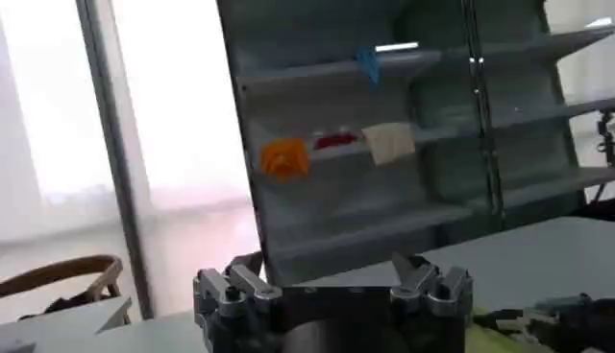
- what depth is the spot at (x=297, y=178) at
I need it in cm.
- 162.4 centimeters
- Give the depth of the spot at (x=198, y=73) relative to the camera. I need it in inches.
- 68.1 inches
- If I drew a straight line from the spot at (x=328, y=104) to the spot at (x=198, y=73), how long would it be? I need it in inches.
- 28.8 inches
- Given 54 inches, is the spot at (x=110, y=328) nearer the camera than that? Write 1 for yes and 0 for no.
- 1
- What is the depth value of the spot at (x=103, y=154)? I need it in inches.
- 66.5 inches
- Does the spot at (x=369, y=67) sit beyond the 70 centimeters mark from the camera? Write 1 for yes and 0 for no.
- 1
